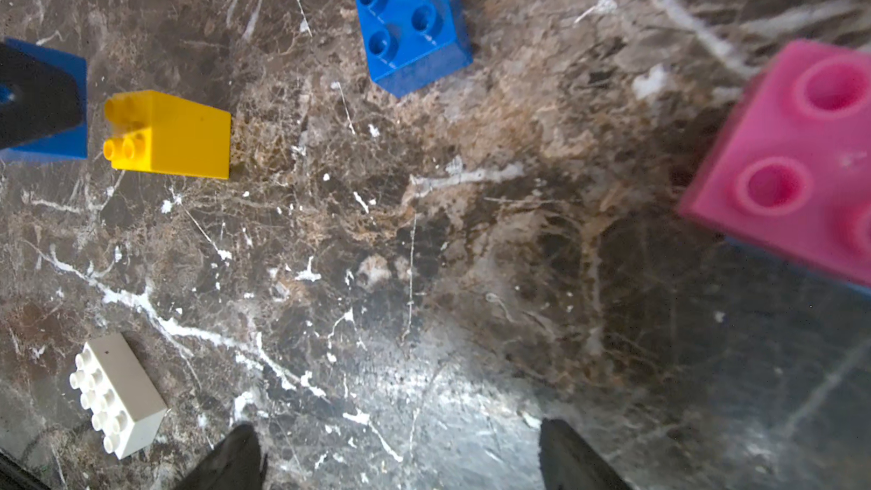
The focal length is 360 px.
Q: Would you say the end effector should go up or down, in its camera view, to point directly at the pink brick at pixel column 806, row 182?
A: Up
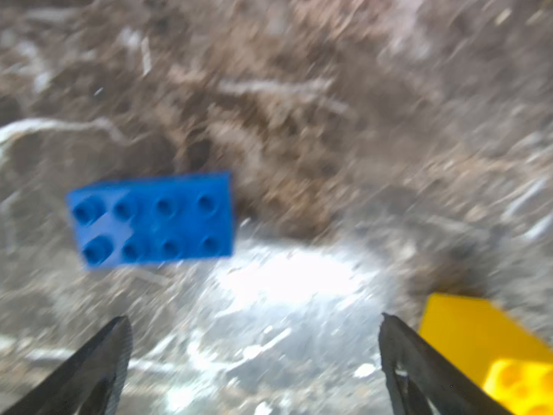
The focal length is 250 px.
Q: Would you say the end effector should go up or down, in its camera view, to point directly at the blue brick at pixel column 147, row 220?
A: Up
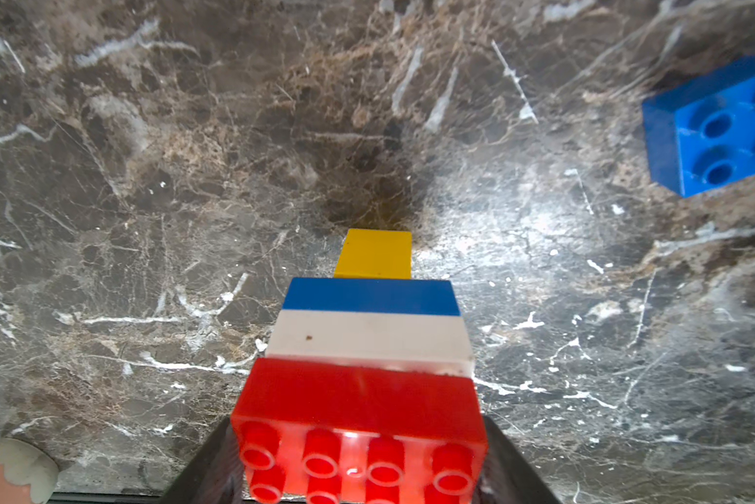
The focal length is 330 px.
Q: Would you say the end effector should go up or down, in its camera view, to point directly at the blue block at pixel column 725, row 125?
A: Up
